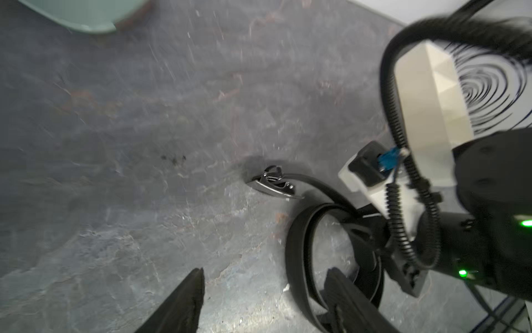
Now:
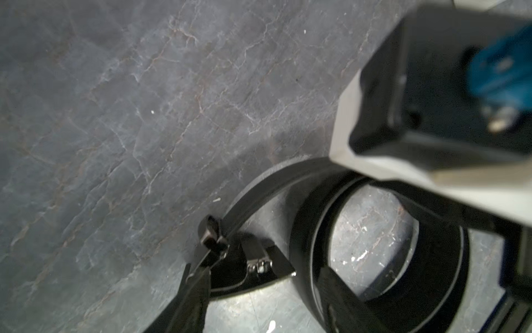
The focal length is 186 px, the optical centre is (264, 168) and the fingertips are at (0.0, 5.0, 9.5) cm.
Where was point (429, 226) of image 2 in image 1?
[365, 269]
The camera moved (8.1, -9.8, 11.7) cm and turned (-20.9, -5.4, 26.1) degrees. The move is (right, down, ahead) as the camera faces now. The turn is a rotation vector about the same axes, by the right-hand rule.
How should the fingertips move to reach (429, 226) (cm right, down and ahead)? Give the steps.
In image 1: (365, 269)
Lens distortion: small, but non-square pixels can throw off triangulation
Estimated depth ≈ 17.3 cm
Right of the camera ≈ 15.4 cm
Down from the camera ≈ 5.1 cm
From the fingertips = (right, down, depth) - fingertips = (15.4, 5.1, 17.3) - (0.0, 5.0, 9.5) = (15.4, 0.1, 7.8) cm
Would the fingertips close on that exact spot? no
